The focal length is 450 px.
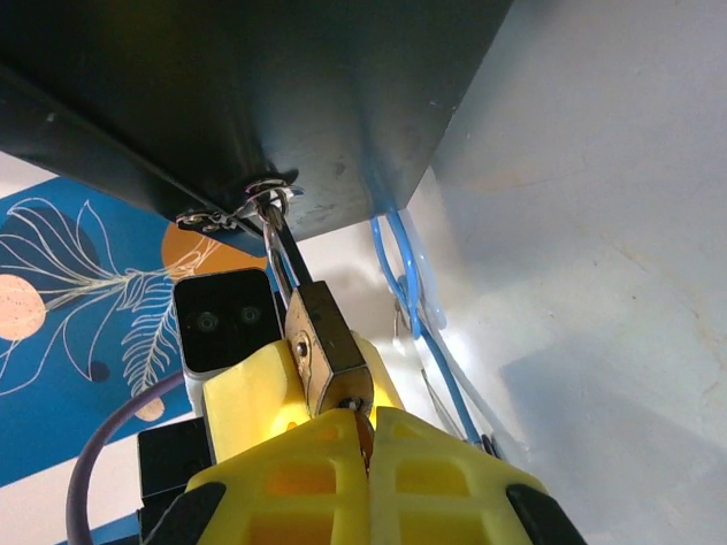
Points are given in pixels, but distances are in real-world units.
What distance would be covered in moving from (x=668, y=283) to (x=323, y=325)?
65 mm

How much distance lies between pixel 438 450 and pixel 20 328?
0.830 m

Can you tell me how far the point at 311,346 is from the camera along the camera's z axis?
0.306 ft

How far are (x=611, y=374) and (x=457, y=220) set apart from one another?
10.2 centimetres

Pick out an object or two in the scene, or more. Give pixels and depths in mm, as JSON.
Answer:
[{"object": "key", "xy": [362, 438], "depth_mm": 78}]

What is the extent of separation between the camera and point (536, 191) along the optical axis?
0.118 meters

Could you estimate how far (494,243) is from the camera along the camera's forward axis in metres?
0.166

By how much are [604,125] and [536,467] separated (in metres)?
0.204

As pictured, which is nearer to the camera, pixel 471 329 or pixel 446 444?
pixel 446 444

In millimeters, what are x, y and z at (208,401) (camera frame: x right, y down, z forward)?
(-40, 34, 117)

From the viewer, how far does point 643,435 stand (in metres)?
0.113

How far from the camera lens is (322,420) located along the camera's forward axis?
8.5 cm

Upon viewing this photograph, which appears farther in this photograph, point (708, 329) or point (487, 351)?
point (487, 351)

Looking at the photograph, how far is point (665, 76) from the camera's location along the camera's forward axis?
0.215 ft

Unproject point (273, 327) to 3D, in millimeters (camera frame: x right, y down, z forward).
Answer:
(-40, 24, 198)

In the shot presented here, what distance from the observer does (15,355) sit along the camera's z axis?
69.9cm

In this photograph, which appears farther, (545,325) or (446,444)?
(545,325)

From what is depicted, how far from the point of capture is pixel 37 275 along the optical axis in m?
0.687
